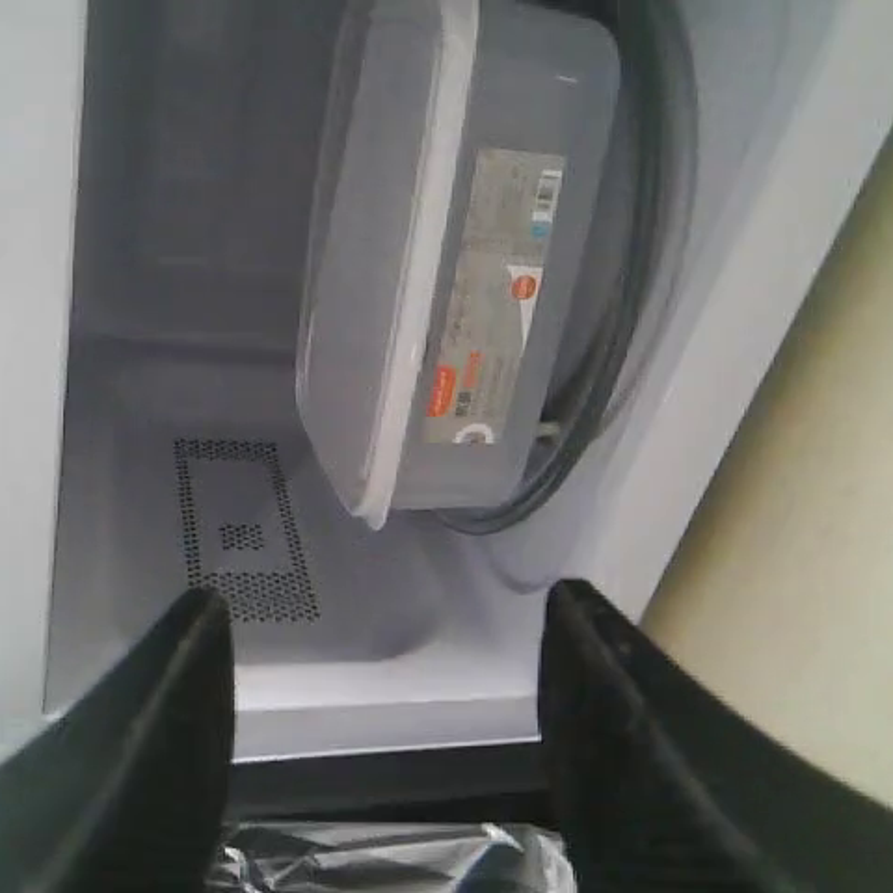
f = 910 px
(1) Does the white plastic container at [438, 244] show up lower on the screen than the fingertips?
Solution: No.
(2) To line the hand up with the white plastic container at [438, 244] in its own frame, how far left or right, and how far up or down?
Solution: Go 1.9 centimeters to the right and 2.1 centimeters up.
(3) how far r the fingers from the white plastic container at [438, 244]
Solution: Looks like 18.7 centimeters.
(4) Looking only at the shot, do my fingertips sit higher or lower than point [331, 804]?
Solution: The fingertips are higher in the shot.
